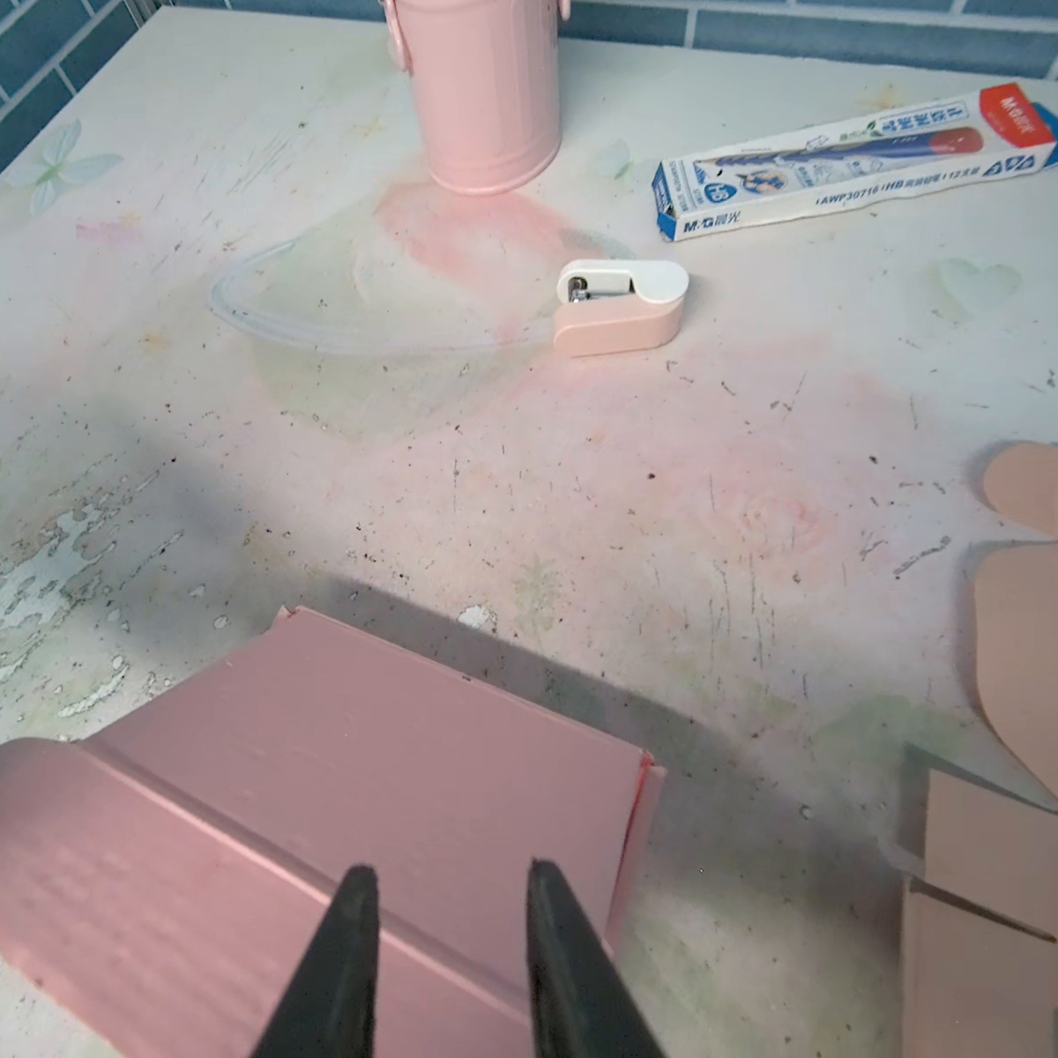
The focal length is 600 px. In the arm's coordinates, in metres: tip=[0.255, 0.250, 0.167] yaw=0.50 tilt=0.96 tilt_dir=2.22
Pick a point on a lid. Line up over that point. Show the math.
Lid: pixel (359, 778)
Where the gripper would land: (489, 890)
Gap right in the picture ~ -0.038 m
Gap up in the picture ~ 0.026 m
Picture right, in the arm's axes = (cos(yaw), sin(yaw)) = (cos(0.50), sin(0.50)) = (0.878, 0.479)
Picture up, in the arm's axes = (-sin(yaw), cos(yaw)) = (-0.479, 0.878)
Move = gap right * picture right + gap up * picture up = -0.038 * (0.878, 0.479) + 0.026 * (-0.479, 0.878) = (-0.046, 0.005) m
Target = tip + move = (0.255, 0.250) + (-0.046, 0.005) = (0.209, 0.255) m
Length of the move = sqrt((-0.046)**2 + 0.005**2) = 0.046 m
Already lined up (within 0.02 m)? 0.046 >= 0.02, so no
